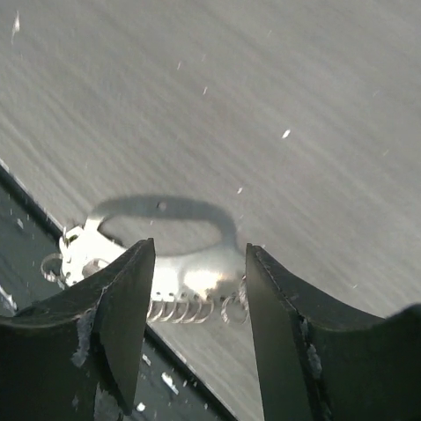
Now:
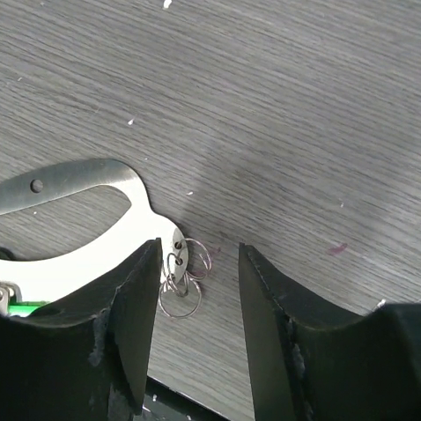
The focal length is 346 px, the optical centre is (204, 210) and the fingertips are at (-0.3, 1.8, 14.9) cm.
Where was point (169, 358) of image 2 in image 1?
[208, 356]
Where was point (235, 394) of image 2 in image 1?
[247, 397]
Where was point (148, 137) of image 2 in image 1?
[247, 203]
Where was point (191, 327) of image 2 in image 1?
[234, 336]
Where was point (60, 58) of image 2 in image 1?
[209, 137]
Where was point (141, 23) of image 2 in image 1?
[266, 138]
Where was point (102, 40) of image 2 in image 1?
[239, 138]
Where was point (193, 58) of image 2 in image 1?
[291, 169]
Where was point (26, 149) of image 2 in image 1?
[163, 180]
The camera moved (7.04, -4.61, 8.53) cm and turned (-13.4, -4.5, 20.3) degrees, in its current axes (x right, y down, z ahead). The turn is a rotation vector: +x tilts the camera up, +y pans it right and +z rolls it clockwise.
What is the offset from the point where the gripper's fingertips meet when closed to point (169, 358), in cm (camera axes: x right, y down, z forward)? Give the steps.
Match in image 1: (208, 356)
Lens distortion: small
With the camera's turn undone = (208, 356) rotated by (13.4, 4.5, -20.3) degrees = (268, 256)
Shift in y = 256 - 358 = -102 px
Pixels from centre = 256 - 210 = 46 px
Depth = (focal length * move down - pixels from centre * move ahead) / shift = (346 * (-4.61) - 46 * 8.53) / (-102) = (-1595.06 - 392.38) / (-102) = -1987.44 / (-102) = 19.5 cm
Right of the camera = (x - centre x) * depth / focal length = (169 - 204) * 19.5 / 346 = -2.0 cm
Down from the camera = (y - centre y) * depth / focal length = (358 - 210) * 19.5 / 346 = 8.3 cm
From the fingertips = (right, down, depth) - fingertips = (-2.0, 8.3, 19.5) - (-0.3, 1.8, 14.9) = (-1.7, 6.5, 4.6) cm
Would the fingertips close on that exact spot? no
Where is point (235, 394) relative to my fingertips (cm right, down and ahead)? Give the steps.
Match in image 1: (247, 397)
Lens distortion: small
With the camera's turn undone = (247, 397) rotated by (13.4, 4.5, -20.3) degrees = (315, 278)
Shift in y = 278 - 394 = -116 px
Pixels from centre = 278 - 210 = 68 px
Depth = (focal length * move down - pixels from centre * move ahead) / shift = (346 * (-4.61) - 68 * 8.53) / (-116) = (-1595.06 - 580.04) / (-116) = -2175.1 / (-116) = 18.8 cm
Right of the camera = (x - centre x) * depth / focal length = (235 - 204) * 18.8 / 346 = 1.7 cm
Down from the camera = (y - centre y) * depth / focal length = (394 - 210) * 18.8 / 346 = 10.0 cm
From the fingertips = (right, down, depth) - fingertips = (1.7, 10.0, 18.8) - (-0.3, 1.8, 14.9) = (2.0, 8.2, 3.9) cm
Would the fingertips close on that exact spot? no
